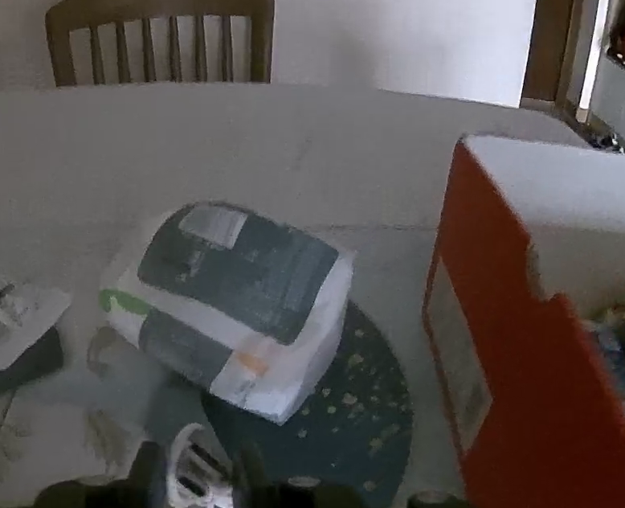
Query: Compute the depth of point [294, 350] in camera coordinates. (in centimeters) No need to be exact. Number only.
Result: 26
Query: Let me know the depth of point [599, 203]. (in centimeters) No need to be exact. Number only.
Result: 29
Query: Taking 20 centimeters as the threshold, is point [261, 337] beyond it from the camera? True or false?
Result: true
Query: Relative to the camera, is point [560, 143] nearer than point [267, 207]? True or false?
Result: false
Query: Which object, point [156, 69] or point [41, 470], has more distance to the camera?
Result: point [156, 69]
